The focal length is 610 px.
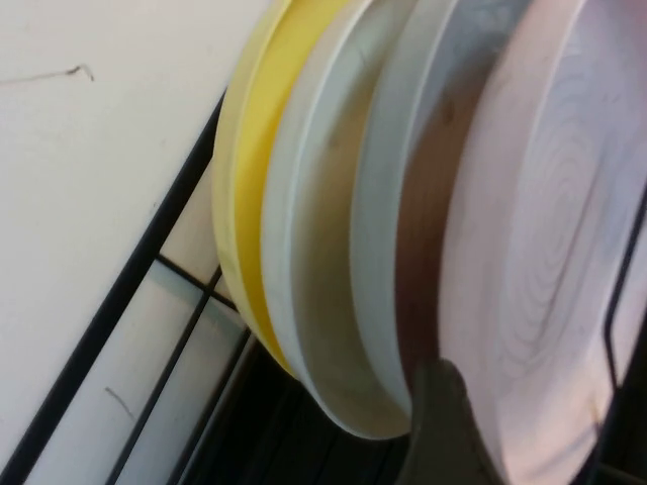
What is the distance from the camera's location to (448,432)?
0.283 feet

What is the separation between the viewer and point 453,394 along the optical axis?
0.320ft

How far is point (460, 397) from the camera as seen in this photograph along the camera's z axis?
9.4cm

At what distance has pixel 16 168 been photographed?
0.230 metres

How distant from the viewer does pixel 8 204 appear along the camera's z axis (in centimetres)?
23.2

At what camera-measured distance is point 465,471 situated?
0.077m

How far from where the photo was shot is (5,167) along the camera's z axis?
22.7cm

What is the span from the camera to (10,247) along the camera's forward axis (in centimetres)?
23.8
